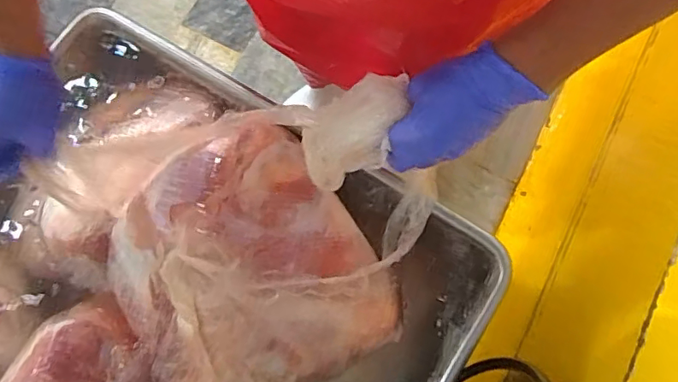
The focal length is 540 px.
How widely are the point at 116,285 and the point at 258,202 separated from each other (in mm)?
222

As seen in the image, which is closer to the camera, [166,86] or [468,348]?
[468,348]

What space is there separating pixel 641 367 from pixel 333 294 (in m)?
0.346

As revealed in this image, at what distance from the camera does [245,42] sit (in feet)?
4.752

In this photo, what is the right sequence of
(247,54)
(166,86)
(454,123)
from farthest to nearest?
1. (247,54)
2. (166,86)
3. (454,123)

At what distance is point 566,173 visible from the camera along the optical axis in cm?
122.9

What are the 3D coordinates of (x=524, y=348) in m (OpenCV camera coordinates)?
(0.327, 0.276, 0.967)

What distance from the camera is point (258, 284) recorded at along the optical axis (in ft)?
1.844

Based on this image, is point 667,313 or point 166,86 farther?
point 166,86

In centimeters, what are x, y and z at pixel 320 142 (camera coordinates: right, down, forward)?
(-1.8, -4.8, 51.8)

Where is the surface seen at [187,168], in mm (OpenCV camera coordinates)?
(-170, -26, 605)

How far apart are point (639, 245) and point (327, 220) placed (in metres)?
0.428

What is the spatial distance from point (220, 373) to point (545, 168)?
977 millimetres

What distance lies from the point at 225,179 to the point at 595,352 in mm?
508

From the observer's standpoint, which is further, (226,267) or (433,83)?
(226,267)

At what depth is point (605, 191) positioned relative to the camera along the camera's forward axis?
3.049ft

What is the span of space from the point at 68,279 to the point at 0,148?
250 millimetres

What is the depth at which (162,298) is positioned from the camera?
2.042 ft

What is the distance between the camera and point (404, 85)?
485 millimetres

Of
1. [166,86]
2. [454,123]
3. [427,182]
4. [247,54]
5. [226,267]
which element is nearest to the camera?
[454,123]

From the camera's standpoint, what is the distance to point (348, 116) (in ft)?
1.625

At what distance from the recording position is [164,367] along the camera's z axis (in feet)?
2.026

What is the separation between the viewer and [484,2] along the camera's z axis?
0.536 meters
